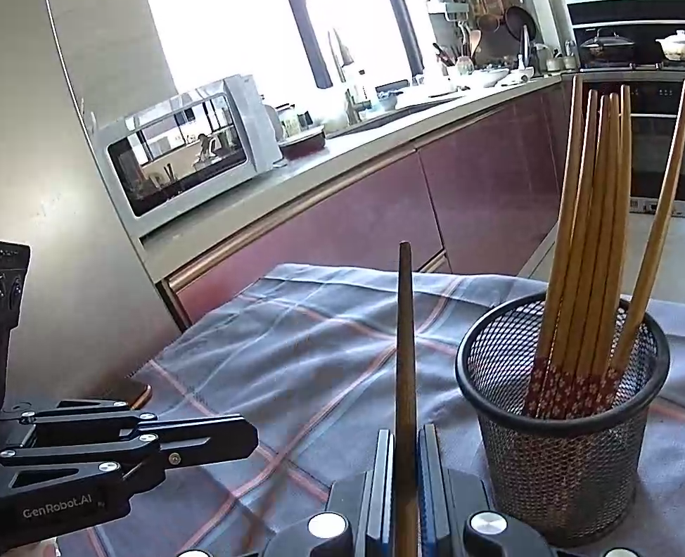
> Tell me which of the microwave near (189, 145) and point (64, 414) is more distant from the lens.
the microwave near (189, 145)
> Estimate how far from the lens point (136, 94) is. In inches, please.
43.2 in
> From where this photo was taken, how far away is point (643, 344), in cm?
14.9 cm
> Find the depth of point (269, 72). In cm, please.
157.2 cm
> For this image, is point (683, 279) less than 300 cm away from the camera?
yep
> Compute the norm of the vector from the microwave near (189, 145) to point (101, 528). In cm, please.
76.7 cm
